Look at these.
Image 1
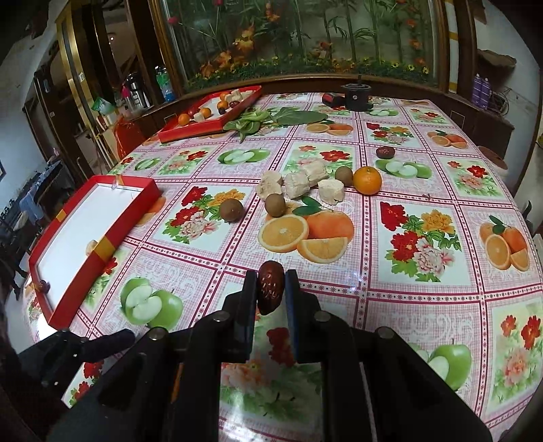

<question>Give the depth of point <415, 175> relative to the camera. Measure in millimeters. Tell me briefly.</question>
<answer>Maybe 222 mm.</answer>
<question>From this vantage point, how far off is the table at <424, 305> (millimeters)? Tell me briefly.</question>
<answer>Close to 121 mm.</answer>
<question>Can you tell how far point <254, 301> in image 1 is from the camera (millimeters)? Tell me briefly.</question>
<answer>Close to 93 mm.</answer>
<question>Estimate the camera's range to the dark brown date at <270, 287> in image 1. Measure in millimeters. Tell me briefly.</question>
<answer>Looks like 114 mm.</answer>
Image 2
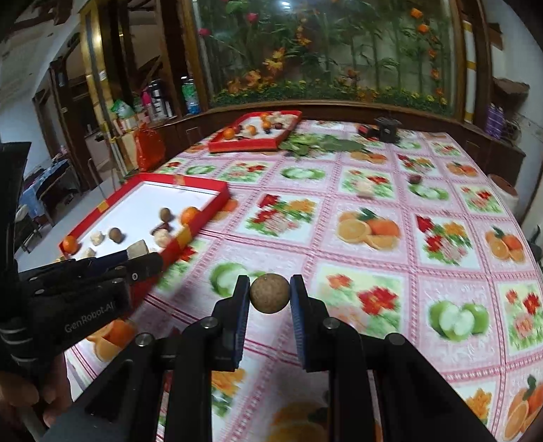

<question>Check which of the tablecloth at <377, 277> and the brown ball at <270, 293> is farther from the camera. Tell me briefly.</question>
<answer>the tablecloth</answer>
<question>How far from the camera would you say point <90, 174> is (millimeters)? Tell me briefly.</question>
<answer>2663 mm from the camera.</answer>
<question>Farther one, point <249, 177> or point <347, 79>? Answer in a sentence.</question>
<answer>I'd go with point <347, 79>.</answer>
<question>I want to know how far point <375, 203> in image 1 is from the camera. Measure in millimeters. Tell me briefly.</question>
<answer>Approximately 203 mm.</answer>
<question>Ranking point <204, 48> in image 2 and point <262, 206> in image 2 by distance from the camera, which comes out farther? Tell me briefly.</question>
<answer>Probably point <204, 48> in image 2.</answer>
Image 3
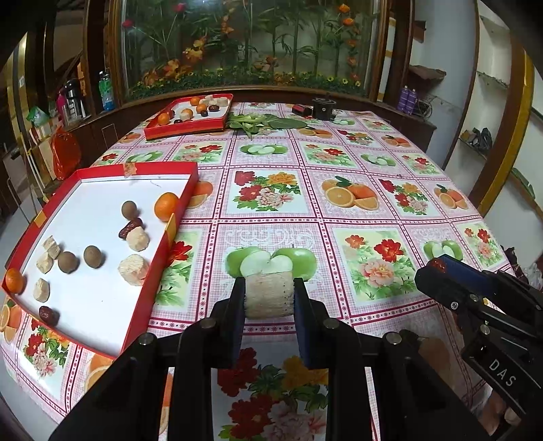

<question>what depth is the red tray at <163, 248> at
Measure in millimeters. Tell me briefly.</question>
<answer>177 mm.</answer>
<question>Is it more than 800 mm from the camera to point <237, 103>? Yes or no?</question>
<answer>no</answer>
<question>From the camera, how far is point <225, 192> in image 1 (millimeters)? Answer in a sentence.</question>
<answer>I'd estimate 257 mm.</answer>
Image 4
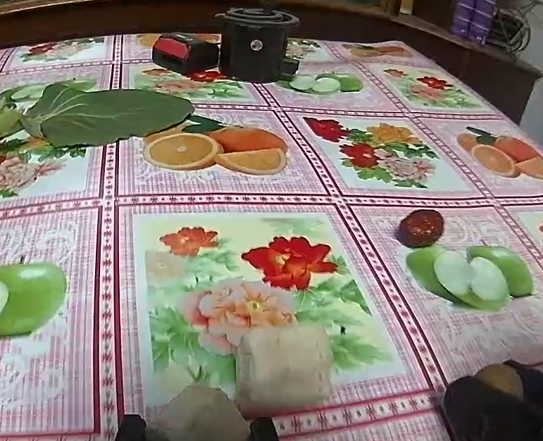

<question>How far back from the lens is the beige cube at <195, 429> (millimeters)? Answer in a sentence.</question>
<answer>It's roughly 96 mm from the lens.</answer>
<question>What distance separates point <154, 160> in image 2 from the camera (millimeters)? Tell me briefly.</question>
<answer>Roughly 1419 mm from the viewpoint.</answer>
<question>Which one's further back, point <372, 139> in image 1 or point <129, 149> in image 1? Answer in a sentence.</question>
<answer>Point <129, 149> in image 1 is the farther one.</answer>
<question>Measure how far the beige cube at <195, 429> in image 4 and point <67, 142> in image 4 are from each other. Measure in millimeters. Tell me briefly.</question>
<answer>Looks like 210 mm.</answer>
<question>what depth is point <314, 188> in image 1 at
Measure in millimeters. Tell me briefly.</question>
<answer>About 235 mm.</answer>
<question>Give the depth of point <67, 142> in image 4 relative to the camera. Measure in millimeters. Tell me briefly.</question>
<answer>246 mm, roughly.</answer>
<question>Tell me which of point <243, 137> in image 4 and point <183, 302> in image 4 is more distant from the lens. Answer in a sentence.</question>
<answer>Point <243, 137> in image 4 is the more distant one.</answer>
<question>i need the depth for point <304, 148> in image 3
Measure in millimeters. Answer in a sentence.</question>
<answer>I'd estimate 382 mm.</answer>
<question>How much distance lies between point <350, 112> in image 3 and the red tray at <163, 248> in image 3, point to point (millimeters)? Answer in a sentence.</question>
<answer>I'd say 753 mm.</answer>
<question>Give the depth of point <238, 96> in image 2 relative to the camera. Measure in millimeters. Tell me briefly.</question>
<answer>1338 mm or so.</answer>
